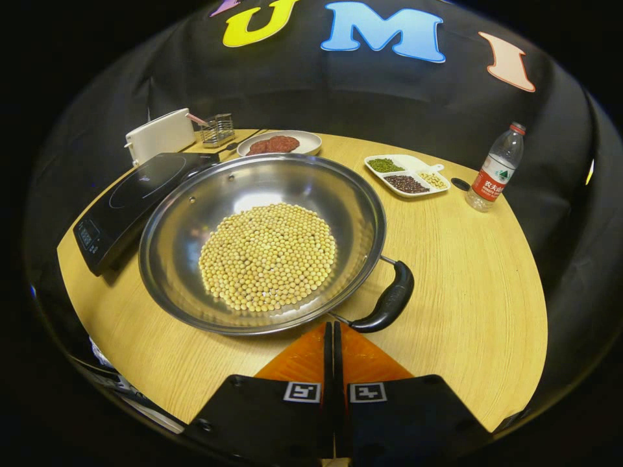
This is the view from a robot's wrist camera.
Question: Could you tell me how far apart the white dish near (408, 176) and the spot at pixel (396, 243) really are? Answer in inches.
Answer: 8.3 inches

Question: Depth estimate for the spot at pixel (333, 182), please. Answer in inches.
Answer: 10.5 inches

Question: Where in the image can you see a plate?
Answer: (300, 148)

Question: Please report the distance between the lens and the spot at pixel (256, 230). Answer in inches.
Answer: 10.4 inches

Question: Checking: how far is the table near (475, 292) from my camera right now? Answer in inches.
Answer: 7.9 inches

